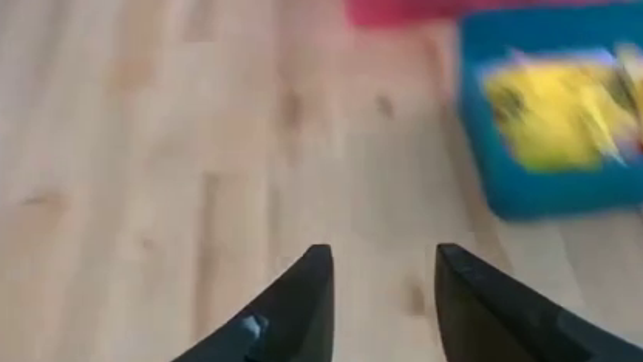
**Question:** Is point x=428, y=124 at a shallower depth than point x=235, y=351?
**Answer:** nope

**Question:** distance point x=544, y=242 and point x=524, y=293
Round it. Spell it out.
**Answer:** nine inches

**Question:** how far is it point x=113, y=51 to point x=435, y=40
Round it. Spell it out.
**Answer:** ten inches

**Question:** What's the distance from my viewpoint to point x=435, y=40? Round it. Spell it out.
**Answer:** fifteen inches

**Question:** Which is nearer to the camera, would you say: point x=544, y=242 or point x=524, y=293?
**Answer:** point x=524, y=293

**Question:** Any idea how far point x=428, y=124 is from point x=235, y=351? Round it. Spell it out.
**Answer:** twelve inches

